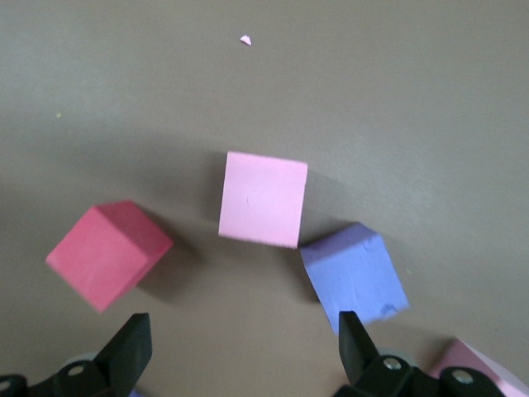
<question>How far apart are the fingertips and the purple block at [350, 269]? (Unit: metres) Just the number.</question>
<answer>0.105</answer>
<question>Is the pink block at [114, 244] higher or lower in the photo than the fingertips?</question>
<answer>higher</answer>
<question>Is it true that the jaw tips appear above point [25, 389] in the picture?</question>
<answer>yes</answer>
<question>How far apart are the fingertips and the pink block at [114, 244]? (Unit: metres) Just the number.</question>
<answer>0.133</answer>
